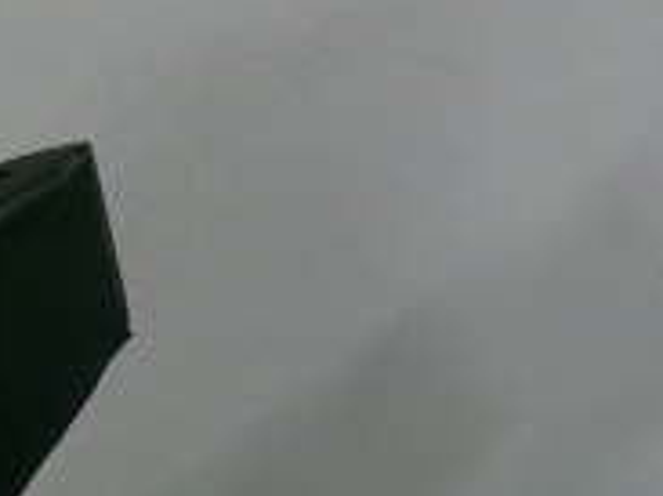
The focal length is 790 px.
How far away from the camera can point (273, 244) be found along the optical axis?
0.517ft

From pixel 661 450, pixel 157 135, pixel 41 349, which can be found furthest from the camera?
pixel 157 135

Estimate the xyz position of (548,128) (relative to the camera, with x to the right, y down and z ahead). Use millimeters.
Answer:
(46, -25, 161)

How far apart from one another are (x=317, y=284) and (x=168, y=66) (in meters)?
0.060

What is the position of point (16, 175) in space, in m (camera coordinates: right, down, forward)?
(-0.030, -0.007, 0.083)

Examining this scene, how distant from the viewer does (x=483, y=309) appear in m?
0.148

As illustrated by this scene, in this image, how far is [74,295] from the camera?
0.086m

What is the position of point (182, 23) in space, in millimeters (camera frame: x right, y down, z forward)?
(-32, -49, 180)

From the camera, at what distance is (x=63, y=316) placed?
0.084 metres

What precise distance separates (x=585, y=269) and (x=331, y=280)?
49mm

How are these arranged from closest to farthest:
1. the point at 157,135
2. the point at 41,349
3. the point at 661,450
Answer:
the point at 41,349 → the point at 661,450 → the point at 157,135

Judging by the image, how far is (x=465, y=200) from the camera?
156mm

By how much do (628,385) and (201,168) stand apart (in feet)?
0.310

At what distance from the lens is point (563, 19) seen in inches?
6.71

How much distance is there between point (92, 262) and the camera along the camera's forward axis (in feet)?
0.291

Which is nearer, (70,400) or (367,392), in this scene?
(70,400)

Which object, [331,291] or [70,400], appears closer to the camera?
[70,400]

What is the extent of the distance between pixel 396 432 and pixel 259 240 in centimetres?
4.6

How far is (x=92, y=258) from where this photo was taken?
89 millimetres

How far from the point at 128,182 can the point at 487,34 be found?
82mm

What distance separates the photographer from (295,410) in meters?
0.145

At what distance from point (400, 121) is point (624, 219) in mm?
51

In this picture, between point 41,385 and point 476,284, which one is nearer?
point 41,385
